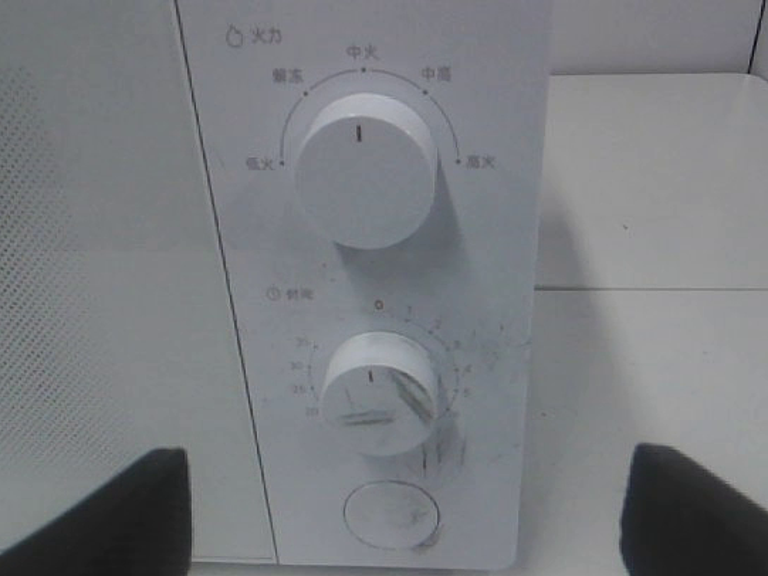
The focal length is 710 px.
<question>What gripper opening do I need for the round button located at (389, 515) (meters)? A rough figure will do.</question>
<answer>The round button located at (389, 515): about 0.03 meters.</answer>
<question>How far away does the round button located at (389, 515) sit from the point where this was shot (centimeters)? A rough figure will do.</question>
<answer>That's 26 centimeters.</answer>
